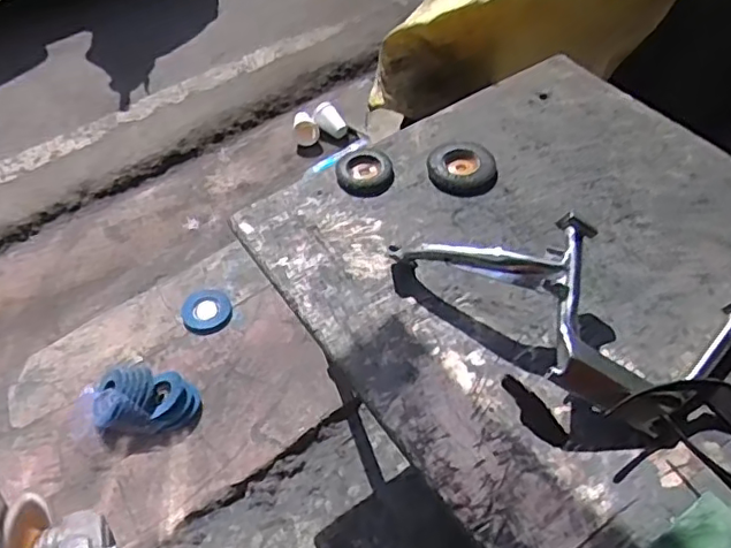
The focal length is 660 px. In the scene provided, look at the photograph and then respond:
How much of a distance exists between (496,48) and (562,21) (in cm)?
13.6

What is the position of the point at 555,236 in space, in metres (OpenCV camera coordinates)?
(0.258, -0.051, 0.892)

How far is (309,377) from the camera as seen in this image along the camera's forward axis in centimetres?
123.7

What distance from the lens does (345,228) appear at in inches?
36.80

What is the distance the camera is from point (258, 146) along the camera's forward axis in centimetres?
194.0

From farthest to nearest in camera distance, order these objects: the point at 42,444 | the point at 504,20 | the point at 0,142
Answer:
the point at 0,142 > the point at 504,20 > the point at 42,444

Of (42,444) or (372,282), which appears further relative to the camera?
(42,444)

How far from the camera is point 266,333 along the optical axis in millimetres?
1302

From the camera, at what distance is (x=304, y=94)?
2078 mm

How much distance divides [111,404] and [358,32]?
1.528 metres

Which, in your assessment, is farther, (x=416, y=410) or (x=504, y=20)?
(x=504, y=20)

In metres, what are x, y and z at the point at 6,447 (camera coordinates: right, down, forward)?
(-0.629, 0.304, 1.151)

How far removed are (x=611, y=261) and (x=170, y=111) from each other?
1.521 metres

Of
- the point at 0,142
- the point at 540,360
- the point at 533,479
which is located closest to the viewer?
the point at 533,479

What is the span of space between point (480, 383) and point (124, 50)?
1937mm

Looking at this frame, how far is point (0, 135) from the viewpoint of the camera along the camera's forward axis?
6.433ft

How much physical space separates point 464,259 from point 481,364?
5.12 inches

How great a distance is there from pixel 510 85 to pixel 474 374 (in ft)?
1.785

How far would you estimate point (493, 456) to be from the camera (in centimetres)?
73.0

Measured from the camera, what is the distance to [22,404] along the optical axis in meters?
1.211

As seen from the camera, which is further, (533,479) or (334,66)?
(334,66)

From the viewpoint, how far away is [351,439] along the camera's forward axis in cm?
117.4

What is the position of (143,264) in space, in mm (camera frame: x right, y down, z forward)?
(-570, -25, 1688)
